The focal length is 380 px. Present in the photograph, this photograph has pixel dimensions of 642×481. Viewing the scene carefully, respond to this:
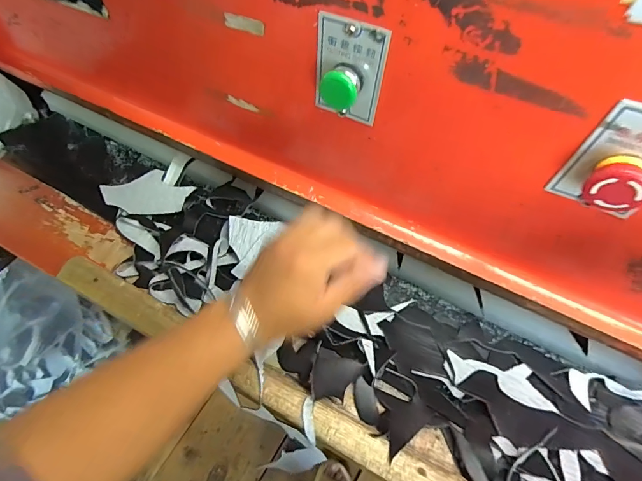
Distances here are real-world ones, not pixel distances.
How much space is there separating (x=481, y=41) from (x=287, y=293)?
0.219 meters

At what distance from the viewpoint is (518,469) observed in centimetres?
40.4

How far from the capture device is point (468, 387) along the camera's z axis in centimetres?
45.3

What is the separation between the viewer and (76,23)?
1.655 feet

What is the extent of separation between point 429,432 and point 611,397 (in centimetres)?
22.0

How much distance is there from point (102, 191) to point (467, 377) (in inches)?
22.35

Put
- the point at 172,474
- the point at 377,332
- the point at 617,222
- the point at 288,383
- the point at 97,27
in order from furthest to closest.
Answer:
the point at 172,474 → the point at 97,27 → the point at 377,332 → the point at 288,383 → the point at 617,222

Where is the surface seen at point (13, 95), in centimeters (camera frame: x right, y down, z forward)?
(-51.7, -24.5, 59.1)

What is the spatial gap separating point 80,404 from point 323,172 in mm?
486

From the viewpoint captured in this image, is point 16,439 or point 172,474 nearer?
point 16,439

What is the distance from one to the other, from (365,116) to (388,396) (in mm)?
308

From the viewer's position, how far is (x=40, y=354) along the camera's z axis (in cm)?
87.4

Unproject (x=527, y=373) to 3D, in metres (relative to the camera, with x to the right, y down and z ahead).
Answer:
(0.242, 0.157, 0.471)

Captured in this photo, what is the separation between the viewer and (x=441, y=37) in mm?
273

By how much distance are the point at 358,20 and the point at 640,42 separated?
0.170m

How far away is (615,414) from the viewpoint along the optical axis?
45.5 cm

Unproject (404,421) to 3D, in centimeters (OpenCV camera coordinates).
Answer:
(8.7, 19.4, 41.3)

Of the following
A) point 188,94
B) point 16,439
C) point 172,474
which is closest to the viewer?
point 16,439

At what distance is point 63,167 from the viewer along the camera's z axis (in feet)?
1.935

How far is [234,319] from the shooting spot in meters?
0.300

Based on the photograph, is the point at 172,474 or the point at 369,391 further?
the point at 172,474

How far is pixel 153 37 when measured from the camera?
1.857ft

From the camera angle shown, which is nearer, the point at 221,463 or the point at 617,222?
the point at 617,222
